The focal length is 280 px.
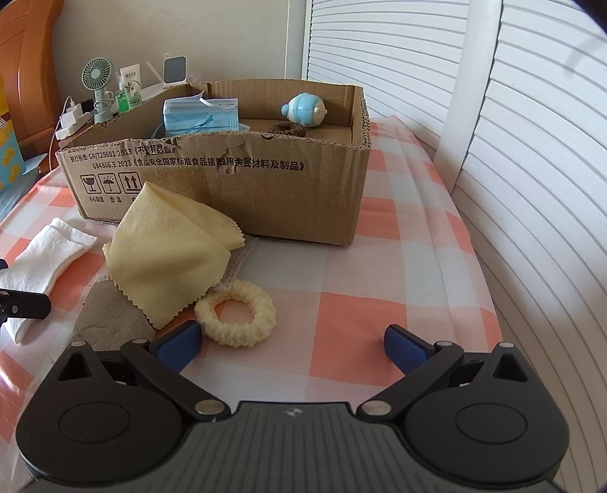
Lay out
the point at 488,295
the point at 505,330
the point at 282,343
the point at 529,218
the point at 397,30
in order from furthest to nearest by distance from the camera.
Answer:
1. the point at 397,30
2. the point at 505,330
3. the point at 529,218
4. the point at 488,295
5. the point at 282,343

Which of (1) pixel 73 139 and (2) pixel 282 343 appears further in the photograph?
(1) pixel 73 139

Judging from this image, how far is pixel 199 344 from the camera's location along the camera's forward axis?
0.137 meters

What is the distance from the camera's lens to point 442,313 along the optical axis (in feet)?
0.526

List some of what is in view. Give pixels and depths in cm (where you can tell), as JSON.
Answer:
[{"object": "brown hair tie", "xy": [284, 128]}, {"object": "grey cloth", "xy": [110, 322], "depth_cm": 12.6}, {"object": "small blue round toy", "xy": [305, 110], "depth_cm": 31.1}, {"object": "cream scrunchie", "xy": [236, 313], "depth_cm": 16.1}]

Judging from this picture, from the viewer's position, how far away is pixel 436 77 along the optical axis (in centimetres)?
32.5

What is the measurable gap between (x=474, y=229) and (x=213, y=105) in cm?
33.6

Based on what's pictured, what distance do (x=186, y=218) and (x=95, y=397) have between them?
4.74 inches

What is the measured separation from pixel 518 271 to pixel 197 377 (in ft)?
1.047

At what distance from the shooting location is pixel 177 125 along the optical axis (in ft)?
0.860

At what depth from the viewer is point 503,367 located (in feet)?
0.227

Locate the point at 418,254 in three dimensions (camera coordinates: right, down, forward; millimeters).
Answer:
(92, -4, 197)

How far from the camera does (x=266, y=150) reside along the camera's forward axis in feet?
0.497

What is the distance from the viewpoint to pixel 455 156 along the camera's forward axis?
0.301 metres

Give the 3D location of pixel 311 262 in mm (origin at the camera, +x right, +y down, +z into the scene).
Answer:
(11, 2, 190)

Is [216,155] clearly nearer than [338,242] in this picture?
Yes

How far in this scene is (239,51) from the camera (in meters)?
0.773

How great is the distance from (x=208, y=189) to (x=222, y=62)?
91.1cm
